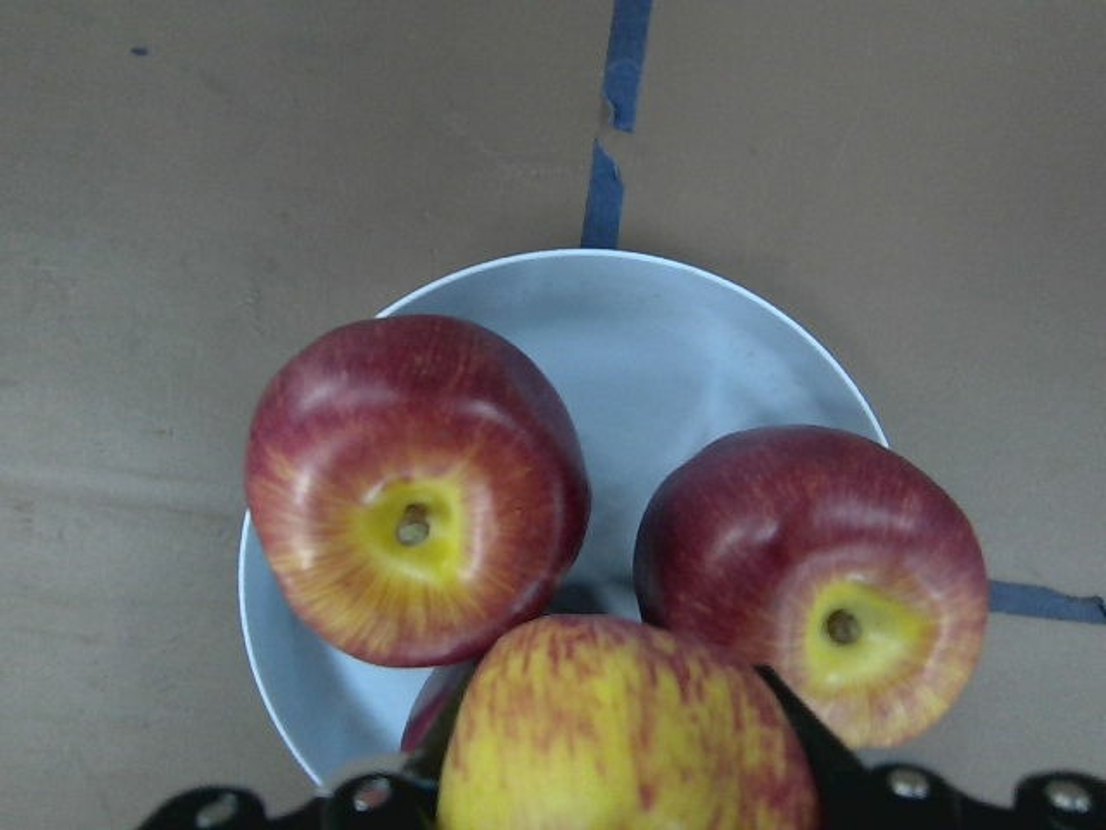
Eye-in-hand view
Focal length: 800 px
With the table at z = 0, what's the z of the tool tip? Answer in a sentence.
The drop is 77 millimetres.
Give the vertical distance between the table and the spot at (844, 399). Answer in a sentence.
Its height is 18 millimetres.
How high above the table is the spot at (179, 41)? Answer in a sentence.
It's 0 millimetres up.
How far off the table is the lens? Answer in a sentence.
It's 225 millimetres up.
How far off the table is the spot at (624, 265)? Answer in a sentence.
Its height is 18 millimetres.
